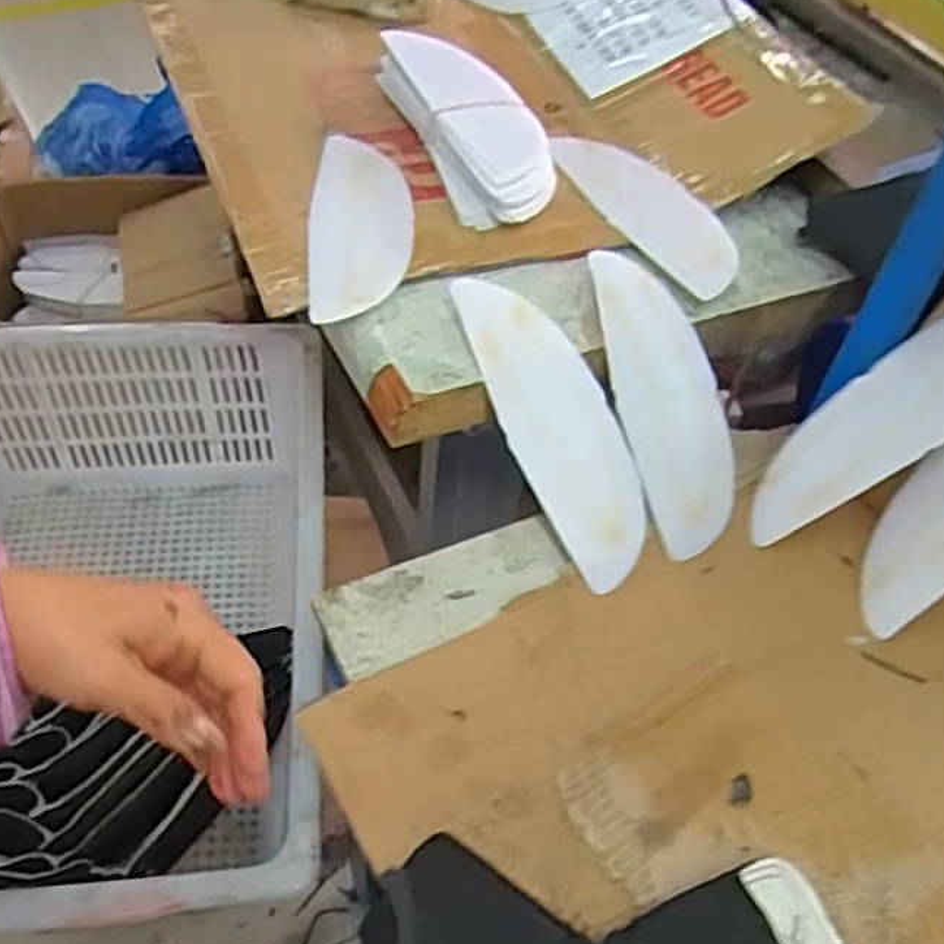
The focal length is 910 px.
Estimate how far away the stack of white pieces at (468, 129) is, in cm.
70.5
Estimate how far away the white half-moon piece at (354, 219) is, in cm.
64.5
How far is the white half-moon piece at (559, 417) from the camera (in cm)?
57.4
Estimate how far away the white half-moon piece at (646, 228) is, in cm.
67.9
